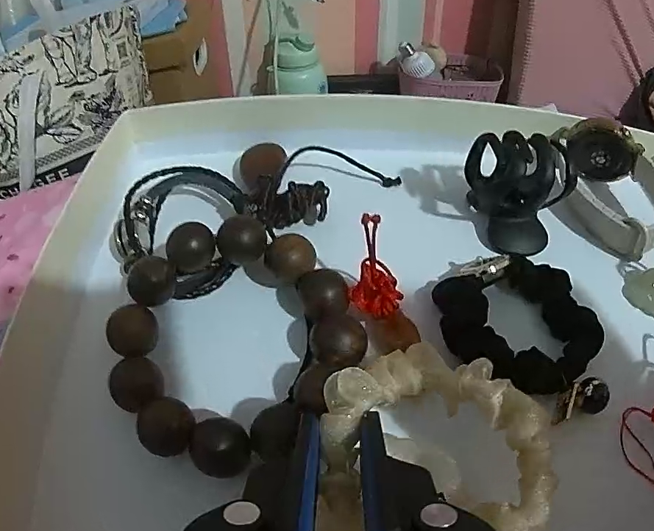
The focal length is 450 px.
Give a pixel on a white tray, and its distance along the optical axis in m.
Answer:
(59,260), 0.163 m

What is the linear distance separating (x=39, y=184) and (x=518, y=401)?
0.499 meters

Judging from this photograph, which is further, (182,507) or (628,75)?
(628,75)

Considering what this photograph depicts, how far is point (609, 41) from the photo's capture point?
2.233 feet

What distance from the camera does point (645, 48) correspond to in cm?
68.7

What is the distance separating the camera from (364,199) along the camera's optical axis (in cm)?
21.5

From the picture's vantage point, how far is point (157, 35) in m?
0.524

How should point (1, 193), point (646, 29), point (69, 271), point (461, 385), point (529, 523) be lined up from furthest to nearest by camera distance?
point (646, 29), point (1, 193), point (69, 271), point (461, 385), point (529, 523)

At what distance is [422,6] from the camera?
77.1 cm

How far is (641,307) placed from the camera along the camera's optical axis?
6.77 inches

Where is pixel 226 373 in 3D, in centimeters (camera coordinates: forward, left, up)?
(15.6, 3.6, -3.8)

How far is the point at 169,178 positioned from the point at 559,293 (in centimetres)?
17.8

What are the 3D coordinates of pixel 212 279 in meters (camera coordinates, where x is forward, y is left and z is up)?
(0.176, 0.045, -0.005)

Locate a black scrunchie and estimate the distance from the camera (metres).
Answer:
(523, 326), 0.168 metres

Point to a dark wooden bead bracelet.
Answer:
(162, 356)

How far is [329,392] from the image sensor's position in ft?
0.401

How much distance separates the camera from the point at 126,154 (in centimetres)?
22.1

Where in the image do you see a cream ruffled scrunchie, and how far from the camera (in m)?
[523,437], 0.104 m

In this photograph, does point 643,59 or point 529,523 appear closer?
point 529,523

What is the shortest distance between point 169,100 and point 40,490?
55.1 centimetres

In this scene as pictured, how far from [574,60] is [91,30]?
2.581ft
